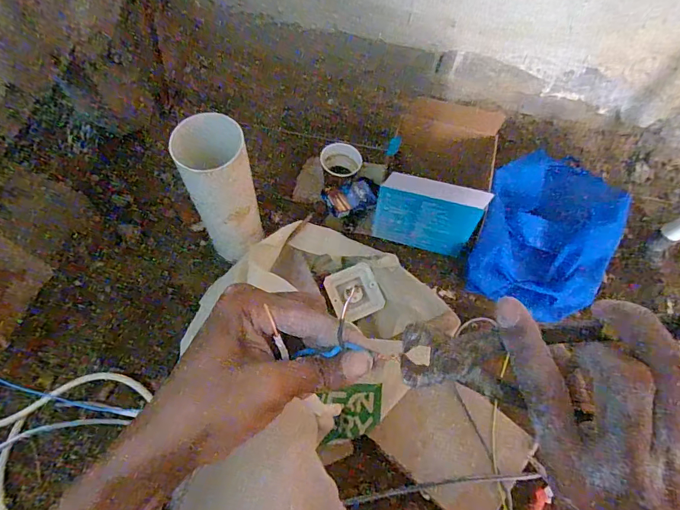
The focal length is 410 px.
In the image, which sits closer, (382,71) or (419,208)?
(419,208)

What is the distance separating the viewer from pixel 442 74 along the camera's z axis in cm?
83.1

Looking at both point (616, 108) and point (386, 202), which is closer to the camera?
point (386, 202)

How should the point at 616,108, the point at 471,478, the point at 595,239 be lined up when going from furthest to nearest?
the point at 616,108 → the point at 595,239 → the point at 471,478

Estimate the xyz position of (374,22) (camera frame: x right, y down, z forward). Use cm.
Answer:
(6.6, -44.8, 78.3)

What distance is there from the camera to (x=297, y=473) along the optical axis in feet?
1.286

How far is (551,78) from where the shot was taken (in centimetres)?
79.7

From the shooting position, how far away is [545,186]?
2.542 ft

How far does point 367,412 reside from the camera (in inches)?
23.27

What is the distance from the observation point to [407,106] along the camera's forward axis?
876 millimetres

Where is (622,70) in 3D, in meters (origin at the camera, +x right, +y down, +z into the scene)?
(0.523, -0.342, 0.752)

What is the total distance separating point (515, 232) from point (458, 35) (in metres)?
0.390

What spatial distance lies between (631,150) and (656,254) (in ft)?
0.768

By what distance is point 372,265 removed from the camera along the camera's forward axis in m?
0.697

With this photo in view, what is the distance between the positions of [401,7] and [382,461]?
2.591 feet

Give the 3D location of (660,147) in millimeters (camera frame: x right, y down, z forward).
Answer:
(678, -226, 860)

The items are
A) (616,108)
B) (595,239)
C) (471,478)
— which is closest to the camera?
(471,478)

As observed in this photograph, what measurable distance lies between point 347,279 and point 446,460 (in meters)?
0.326

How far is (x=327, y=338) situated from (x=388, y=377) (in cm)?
39.2

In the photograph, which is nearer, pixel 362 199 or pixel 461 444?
pixel 461 444

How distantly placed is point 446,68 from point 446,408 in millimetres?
648

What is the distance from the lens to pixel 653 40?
27.29 inches

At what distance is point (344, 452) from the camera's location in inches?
24.70
